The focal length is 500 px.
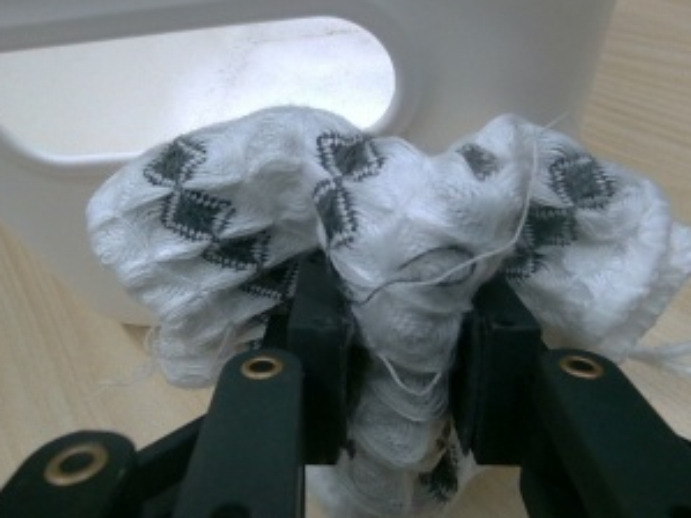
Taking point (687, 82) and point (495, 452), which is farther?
point (687, 82)

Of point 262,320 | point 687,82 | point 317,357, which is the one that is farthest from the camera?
point 687,82

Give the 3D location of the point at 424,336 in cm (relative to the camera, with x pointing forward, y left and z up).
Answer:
(7.6, -1.2, -1.2)

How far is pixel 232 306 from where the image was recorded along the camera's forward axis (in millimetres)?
90

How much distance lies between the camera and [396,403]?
82 mm

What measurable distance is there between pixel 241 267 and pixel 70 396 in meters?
0.126

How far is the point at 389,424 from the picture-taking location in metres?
0.083

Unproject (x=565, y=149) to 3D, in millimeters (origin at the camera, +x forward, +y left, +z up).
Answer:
(84, -37, 18)

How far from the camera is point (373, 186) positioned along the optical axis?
7.6 centimetres

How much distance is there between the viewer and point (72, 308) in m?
0.199

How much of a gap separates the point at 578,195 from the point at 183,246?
65 mm

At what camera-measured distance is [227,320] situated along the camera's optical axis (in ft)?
0.295

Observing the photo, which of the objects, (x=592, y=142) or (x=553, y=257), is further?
(x=592, y=142)

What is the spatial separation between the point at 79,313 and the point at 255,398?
16.4 cm

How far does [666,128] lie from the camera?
8.61 inches

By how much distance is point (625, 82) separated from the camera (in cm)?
24.5

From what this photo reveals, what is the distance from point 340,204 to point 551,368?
0.037 metres

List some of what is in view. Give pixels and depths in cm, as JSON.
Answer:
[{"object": "cloth", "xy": [377, 220], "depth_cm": 7.4}]
